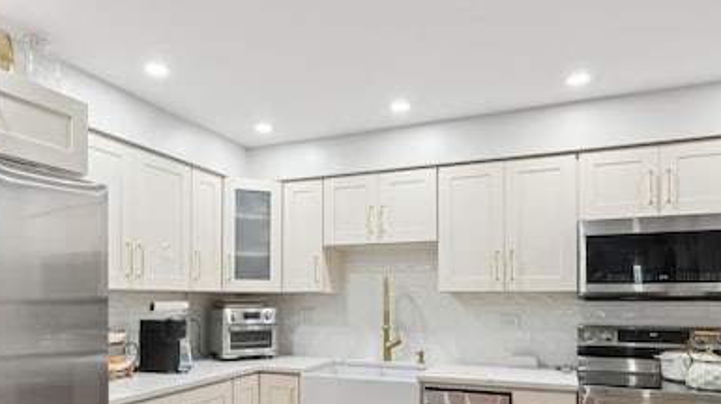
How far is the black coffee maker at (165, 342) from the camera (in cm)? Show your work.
Edges: (163, 317), (163, 373)
Real span ≈ 32.0 cm
Span in pixels = 373 - 317 = 56 px
Focal length ≈ 530 px
Distance from the camera = focal length × real span / span in pixels = 530 × 32.0 / 56 = 302.9 cm
